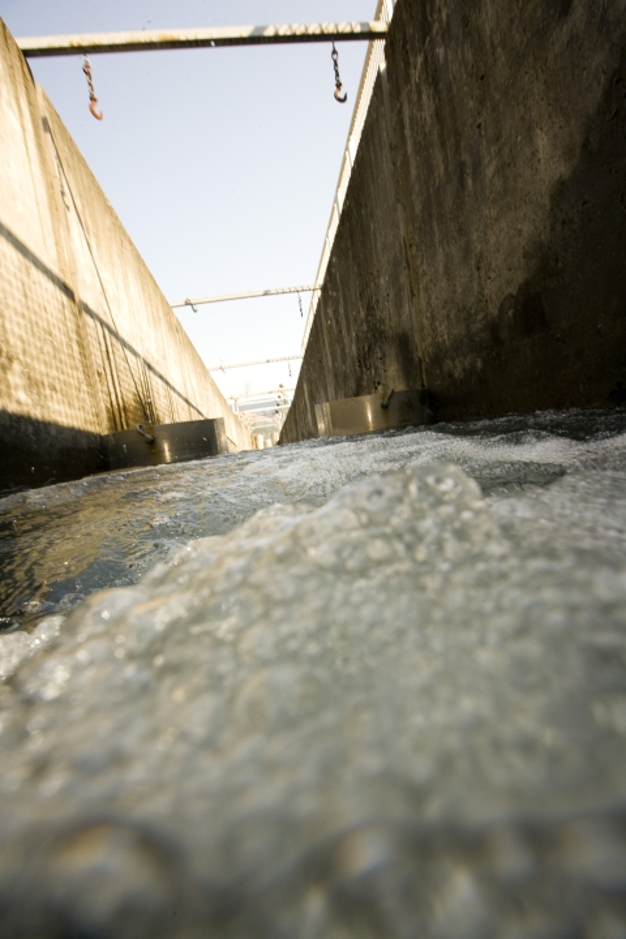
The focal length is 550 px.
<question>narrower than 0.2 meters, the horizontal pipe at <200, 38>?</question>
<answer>yes</answer>
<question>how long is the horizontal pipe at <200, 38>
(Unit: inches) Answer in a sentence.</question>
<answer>From one end to the other, the horizontal pipe at <200, 38> is roughly 94.5 inches.</answer>
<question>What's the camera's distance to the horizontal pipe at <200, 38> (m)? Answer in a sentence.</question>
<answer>The camera sees the horizontal pipe at <200, 38> at a depth of 3.625 meters.</answer>
